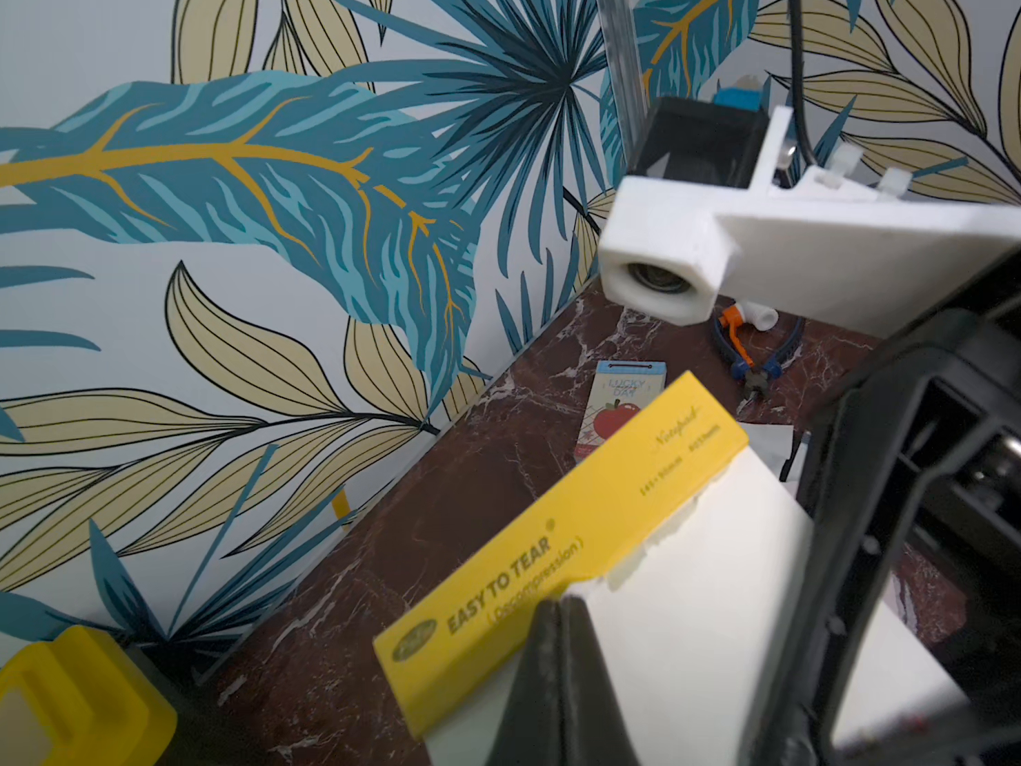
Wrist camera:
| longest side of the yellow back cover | 3.5 inches |
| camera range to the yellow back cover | 4.0 inches |
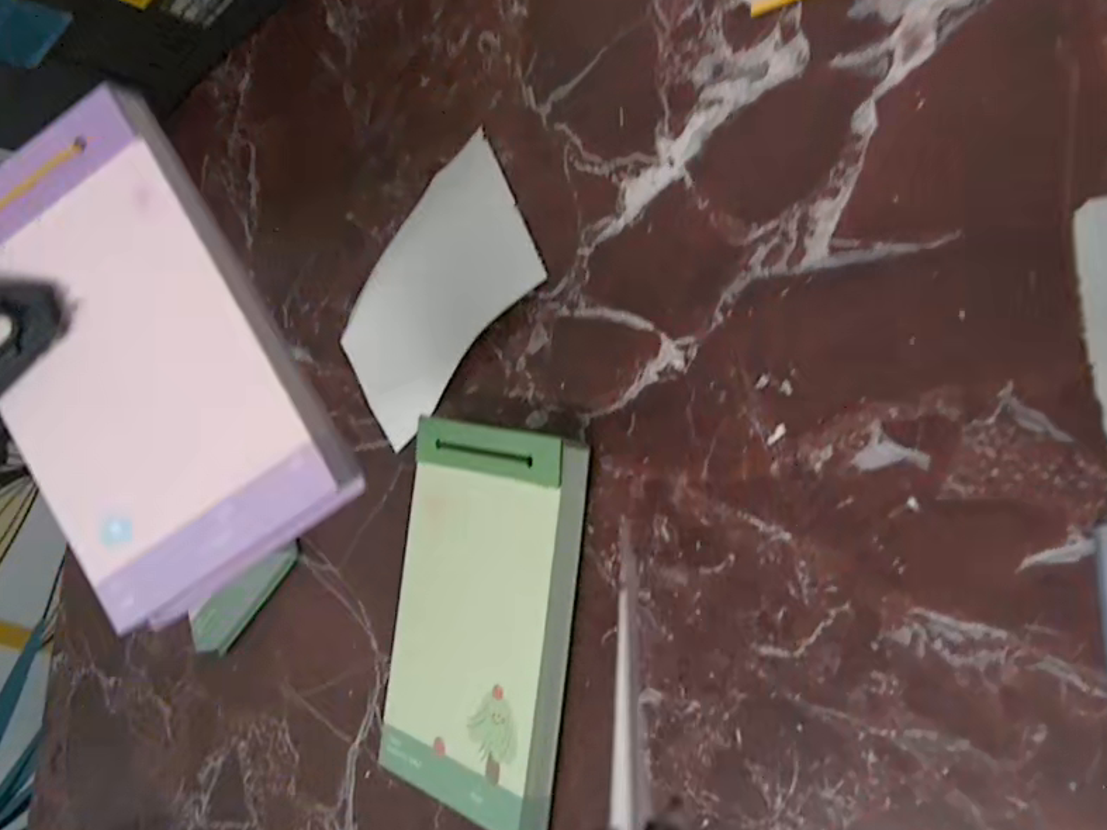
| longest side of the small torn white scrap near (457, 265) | 4.7 inches |
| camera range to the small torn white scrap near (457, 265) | 17.4 inches |
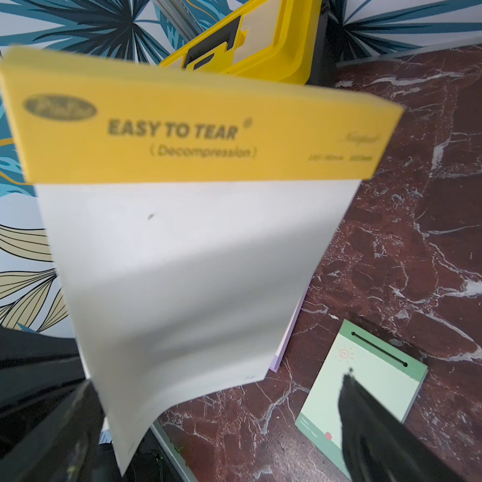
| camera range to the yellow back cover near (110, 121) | 2.1 inches |
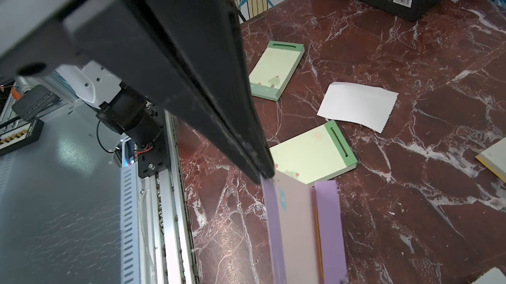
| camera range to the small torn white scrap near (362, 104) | 17.0 inches |
